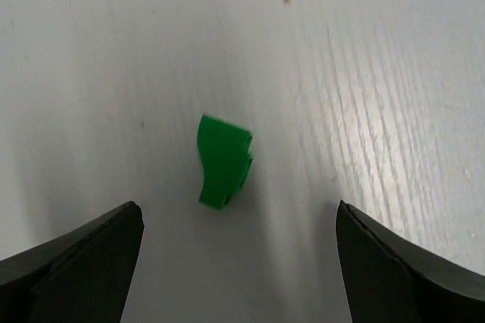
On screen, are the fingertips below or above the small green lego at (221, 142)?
below

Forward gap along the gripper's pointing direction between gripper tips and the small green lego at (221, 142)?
0.8 inches

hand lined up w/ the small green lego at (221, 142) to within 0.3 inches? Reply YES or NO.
NO

